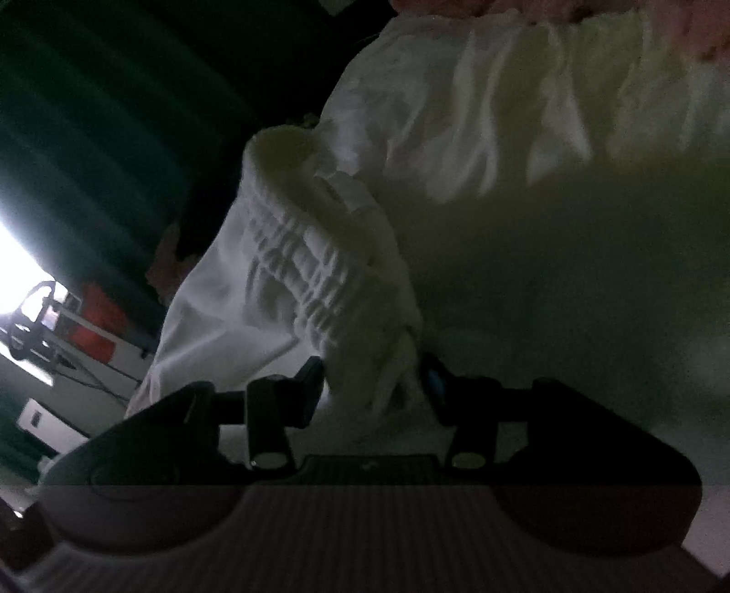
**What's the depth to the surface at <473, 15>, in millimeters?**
400

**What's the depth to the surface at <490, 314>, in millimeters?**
192

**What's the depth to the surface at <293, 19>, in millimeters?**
1154

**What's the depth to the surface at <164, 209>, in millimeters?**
1188

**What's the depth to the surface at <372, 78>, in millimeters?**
444

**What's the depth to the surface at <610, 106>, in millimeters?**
197

